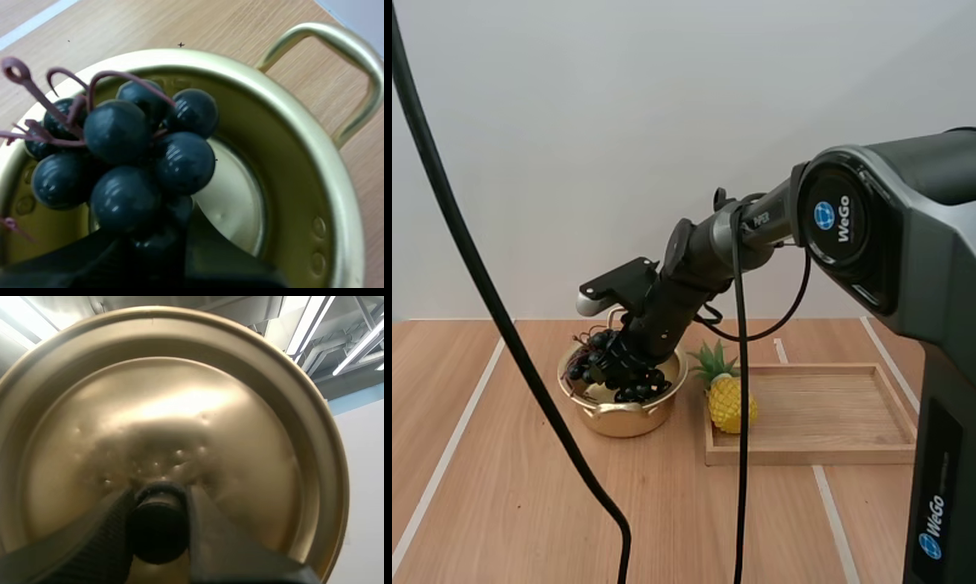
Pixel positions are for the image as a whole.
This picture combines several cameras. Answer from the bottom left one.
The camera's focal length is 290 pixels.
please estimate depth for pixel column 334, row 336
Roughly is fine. 391 centimeters
